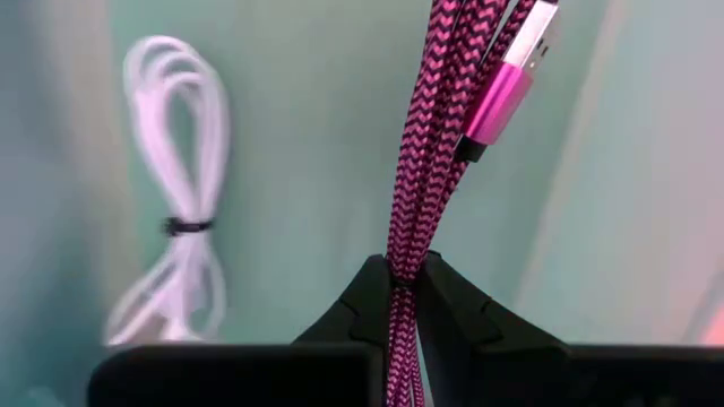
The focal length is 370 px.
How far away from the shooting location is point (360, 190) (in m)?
0.140

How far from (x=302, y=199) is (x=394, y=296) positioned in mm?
68

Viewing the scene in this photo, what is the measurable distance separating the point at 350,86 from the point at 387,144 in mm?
24

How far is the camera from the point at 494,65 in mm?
78

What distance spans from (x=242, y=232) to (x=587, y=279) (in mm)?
139

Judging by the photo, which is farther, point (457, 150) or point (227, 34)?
point (227, 34)

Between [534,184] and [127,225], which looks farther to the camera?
[127,225]

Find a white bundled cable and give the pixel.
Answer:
(181,232)

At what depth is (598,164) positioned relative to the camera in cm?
12.3

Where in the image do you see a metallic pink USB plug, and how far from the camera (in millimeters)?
(501,93), 78 millimeters

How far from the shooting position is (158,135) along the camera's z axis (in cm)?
13.0

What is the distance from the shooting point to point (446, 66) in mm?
75

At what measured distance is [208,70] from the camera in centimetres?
12.8

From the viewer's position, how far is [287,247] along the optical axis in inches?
6.09

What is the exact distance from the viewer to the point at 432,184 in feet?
0.262

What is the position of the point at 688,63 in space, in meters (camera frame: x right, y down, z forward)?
(0.098, -0.043, 0.109)

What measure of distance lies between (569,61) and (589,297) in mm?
88

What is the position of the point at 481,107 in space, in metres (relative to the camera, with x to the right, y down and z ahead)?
(0.026, -0.021, 0.079)

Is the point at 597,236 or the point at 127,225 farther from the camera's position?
the point at 127,225

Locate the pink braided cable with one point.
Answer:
(421, 192)
